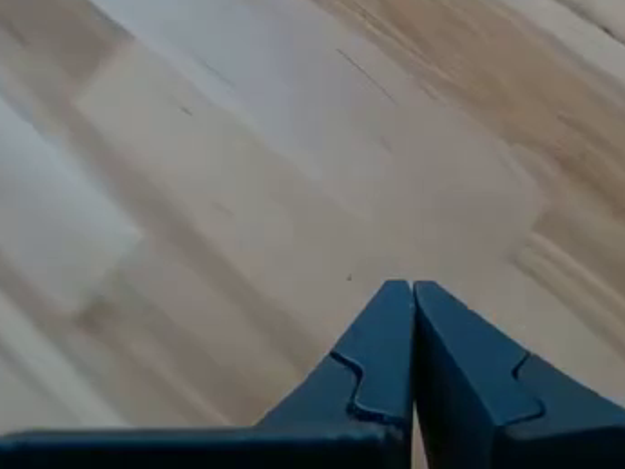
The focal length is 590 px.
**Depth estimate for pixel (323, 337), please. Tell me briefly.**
Somewhere near 6.6 inches.

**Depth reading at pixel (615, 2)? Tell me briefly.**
Roughly 6.4 inches.

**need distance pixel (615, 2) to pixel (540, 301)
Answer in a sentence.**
I'd say 3.6 inches.

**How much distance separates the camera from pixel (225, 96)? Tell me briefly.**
Estimated at 7.2 inches.

